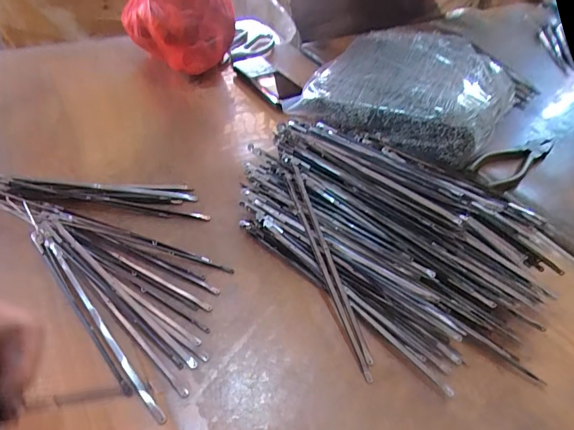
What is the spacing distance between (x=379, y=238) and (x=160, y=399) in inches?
7.99

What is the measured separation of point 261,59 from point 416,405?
21.49 inches

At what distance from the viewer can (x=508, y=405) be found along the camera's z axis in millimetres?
267

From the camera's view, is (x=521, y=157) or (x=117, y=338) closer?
(x=117, y=338)

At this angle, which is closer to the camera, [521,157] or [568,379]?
[568,379]

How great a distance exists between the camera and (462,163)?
441mm

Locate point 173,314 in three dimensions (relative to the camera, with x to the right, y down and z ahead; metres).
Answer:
(-0.087, 0.076, 0.290)

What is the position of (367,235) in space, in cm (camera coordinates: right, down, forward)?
(6.8, 1.7, 32.2)

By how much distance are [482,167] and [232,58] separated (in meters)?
0.407

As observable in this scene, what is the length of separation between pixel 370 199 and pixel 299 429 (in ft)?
0.630

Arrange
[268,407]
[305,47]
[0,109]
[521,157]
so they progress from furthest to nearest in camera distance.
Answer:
[305,47], [521,157], [0,109], [268,407]

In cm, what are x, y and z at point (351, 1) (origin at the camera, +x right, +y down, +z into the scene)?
(12.5, -41.1, 72.7)

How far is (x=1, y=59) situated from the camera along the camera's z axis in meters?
0.571

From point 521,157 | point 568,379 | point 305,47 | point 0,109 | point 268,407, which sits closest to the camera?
point 268,407

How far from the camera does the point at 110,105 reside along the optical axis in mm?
760

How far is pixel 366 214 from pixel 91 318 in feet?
0.767

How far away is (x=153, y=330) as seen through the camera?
0.278 meters

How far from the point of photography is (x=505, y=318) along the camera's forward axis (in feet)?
0.983

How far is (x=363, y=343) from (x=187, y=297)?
14.1 cm

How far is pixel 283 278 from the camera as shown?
32.5 cm

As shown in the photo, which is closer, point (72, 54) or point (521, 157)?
point (521, 157)

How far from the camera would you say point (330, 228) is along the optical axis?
332mm

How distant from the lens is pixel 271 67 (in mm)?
667
